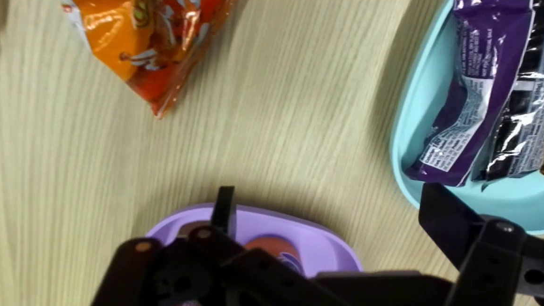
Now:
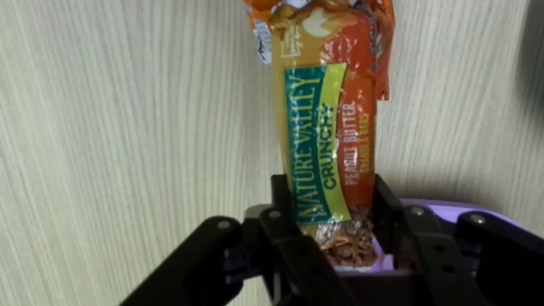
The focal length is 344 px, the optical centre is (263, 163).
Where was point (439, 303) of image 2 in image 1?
on the gripper
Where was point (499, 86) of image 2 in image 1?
[355, 125]
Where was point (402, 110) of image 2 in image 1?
[273, 127]
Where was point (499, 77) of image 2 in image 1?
[356, 117]
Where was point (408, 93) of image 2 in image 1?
[280, 113]
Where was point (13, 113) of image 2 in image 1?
out of view
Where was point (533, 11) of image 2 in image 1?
[389, 68]
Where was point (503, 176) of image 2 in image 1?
[350, 204]
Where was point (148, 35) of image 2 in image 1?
out of view
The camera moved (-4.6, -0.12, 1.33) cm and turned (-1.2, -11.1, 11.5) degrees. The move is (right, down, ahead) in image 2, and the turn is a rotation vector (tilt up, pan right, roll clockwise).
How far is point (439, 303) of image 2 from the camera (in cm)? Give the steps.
In image 1: it moves with the camera, so can't triangulate
Depth by eye ≈ 7.6 cm
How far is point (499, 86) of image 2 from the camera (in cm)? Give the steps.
In image 1: (355, 125)
Lens distortion: small
With the camera's turn undone = (355, 125) rotated by (1.2, 11.1, -11.5) degrees = (420, 89)
Disparity in x = 420 − 499 = -79 px
Pixels from centre = 420 − 263 = 157 px
Depth = (focal length × move right − pixels from centre × move ahead) ÷ disparity = (344 × (-4.6) − 157 × 1.33) ÷ (-79) = (-1582.4 − 208.81) ÷ (-79) = -1791.21 ÷ (-79) = 22.7 cm
